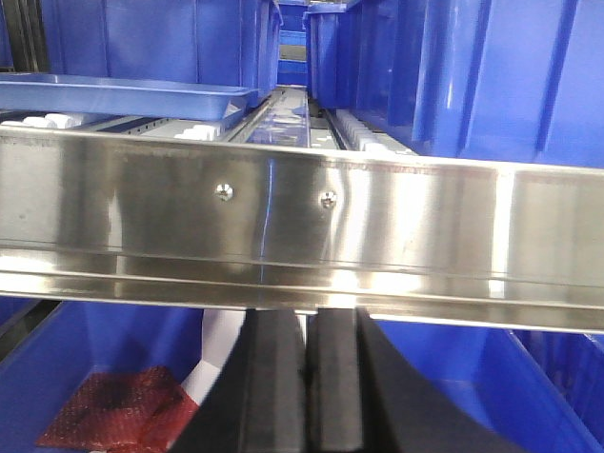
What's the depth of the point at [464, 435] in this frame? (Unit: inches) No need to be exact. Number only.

3

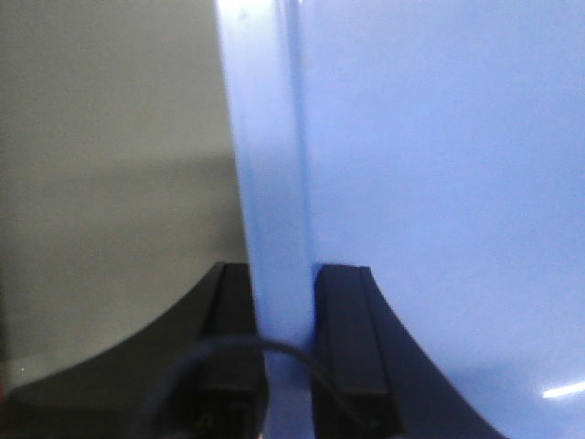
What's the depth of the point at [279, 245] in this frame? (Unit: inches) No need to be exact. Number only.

4

